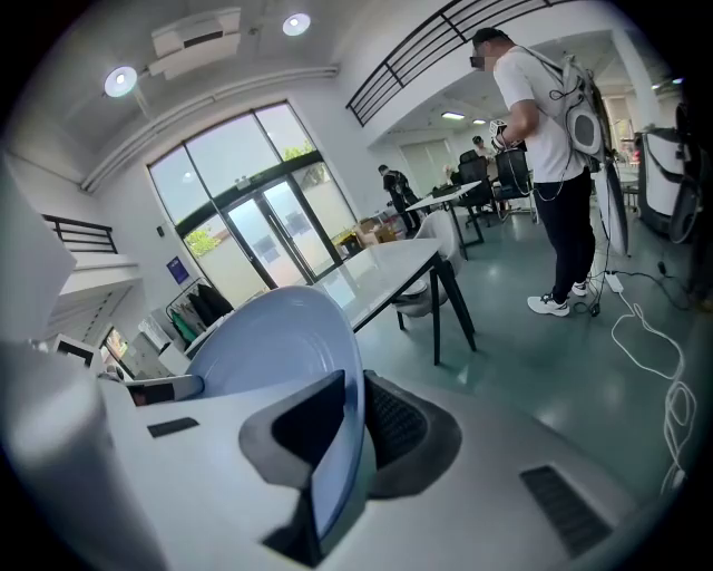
From this vantage point, how far off is the spot at (212, 363)?
about 14.5 centimetres
How far away does the spot at (292, 322) sit from the point where this was shot?
about 15.3 centimetres
What distance separates the spot at (232, 268) from the camera?
about 290.3 centimetres
